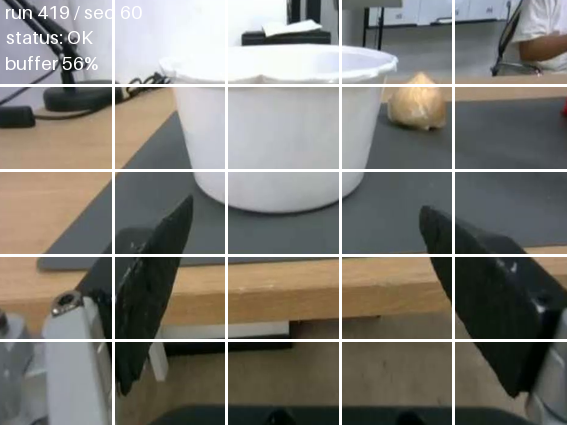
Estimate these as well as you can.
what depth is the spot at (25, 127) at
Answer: 473 millimeters or so.
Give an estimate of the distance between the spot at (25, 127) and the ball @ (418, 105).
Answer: 616 millimeters
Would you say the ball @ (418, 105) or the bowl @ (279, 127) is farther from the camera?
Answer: The ball is further.
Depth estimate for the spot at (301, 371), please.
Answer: Roughly 1034 millimeters from the viewpoint.
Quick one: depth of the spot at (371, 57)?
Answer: Close to 313 millimeters.
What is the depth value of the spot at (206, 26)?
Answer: I'd say 730 millimeters.
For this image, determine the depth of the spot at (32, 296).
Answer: Around 193 millimeters.
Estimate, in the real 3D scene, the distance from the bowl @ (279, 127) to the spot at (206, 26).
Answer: Looks like 625 millimeters.
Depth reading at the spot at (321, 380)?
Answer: That's 1006 millimeters.
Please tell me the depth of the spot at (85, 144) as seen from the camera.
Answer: Approximately 413 millimeters.
